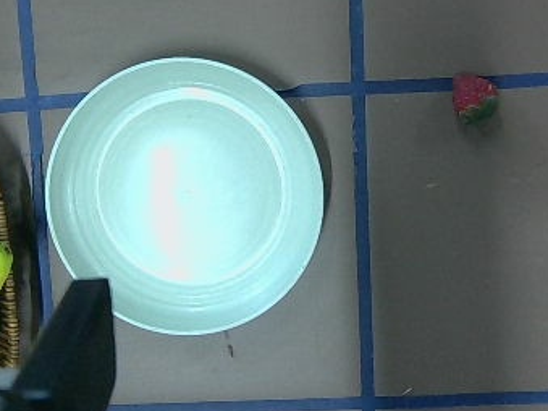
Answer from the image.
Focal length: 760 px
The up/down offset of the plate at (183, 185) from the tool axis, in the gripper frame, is 9.7 cm down.
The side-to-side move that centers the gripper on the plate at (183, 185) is 9.4 cm to the left.
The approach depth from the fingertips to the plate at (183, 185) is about 37.7 cm.
